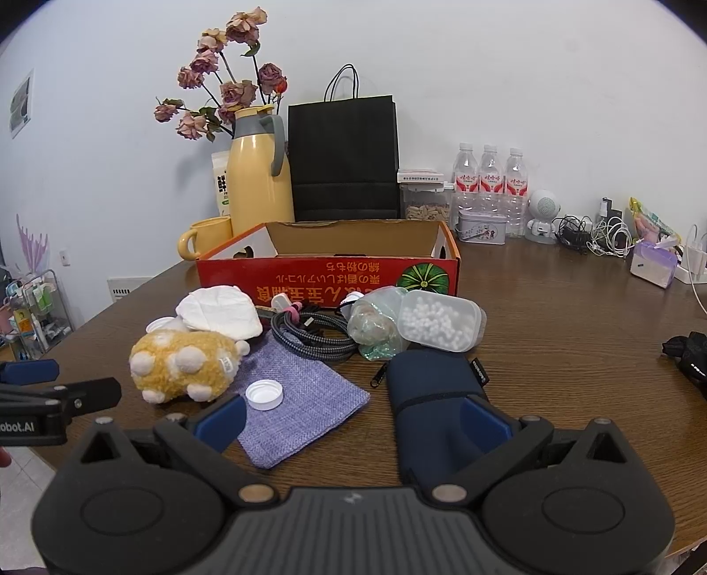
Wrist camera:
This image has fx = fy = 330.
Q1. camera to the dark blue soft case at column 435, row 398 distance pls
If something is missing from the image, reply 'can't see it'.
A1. Approximately 21.2 cm.

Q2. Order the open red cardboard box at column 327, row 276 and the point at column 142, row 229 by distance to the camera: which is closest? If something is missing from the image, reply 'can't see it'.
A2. The open red cardboard box at column 327, row 276.

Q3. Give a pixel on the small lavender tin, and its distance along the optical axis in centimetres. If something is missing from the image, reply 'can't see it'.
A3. column 481, row 227, 66.1 cm

